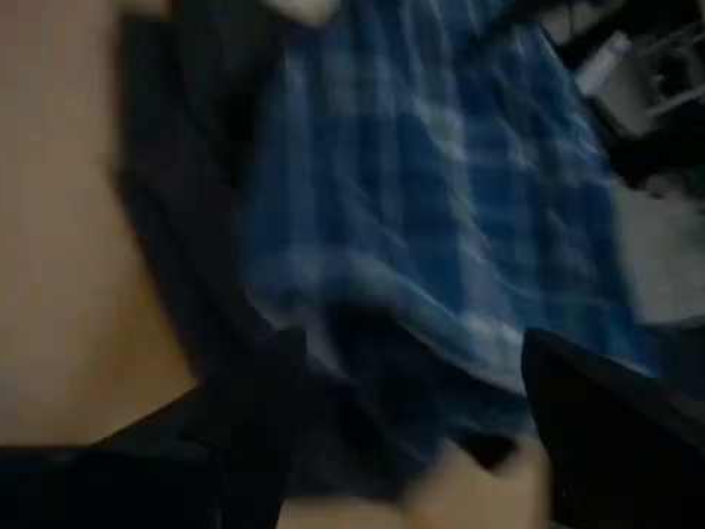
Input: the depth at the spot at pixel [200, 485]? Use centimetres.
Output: 5.5 cm
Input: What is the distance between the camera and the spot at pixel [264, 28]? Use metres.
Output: 0.272 m
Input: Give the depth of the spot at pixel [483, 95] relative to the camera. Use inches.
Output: 9.7 in
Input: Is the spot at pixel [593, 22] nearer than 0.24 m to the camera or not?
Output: no
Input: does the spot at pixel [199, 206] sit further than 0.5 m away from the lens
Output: no
